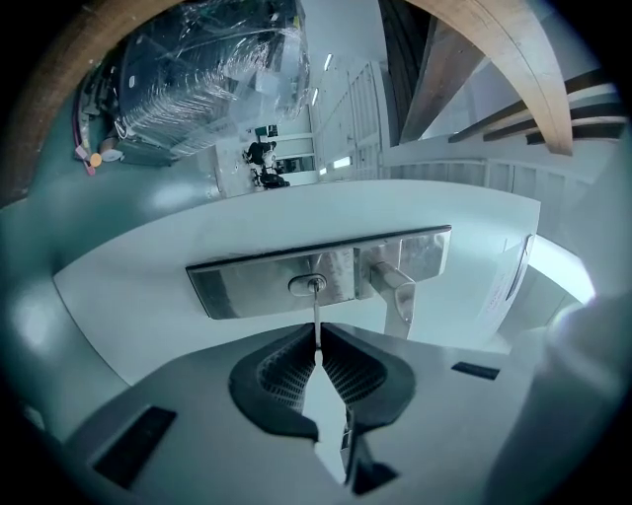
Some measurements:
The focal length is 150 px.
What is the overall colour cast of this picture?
A cool, greenish-blue tint
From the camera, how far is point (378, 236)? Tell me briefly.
The z-distance from the camera to point (378, 236) is 15.6 centimeters.
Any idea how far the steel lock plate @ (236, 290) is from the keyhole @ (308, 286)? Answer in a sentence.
distance from the steel lock plate @ (236, 290) to the keyhole @ (308, 286) is roughly 7.7 centimeters
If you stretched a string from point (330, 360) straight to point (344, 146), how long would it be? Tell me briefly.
Going straight from point (330, 360) to point (344, 146) covers 367.3 centimeters.
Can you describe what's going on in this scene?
A gripper with dark ribbed fingers is at a key in a shiny metal lock plate on a pale door or panel. Behind it is a bright room with a large bundle wrapped in clear plastic at the upper left. Curved wooden pieces show along the top of the wide, rounded view.
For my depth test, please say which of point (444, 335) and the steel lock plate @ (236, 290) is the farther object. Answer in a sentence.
In this photo, of point (444, 335) and the steel lock plate @ (236, 290), the more distant one is point (444, 335).
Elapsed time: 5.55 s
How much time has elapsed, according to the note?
The elapsed time is 5.55 s.
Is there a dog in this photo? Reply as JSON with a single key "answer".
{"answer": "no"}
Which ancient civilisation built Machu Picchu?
The Inca
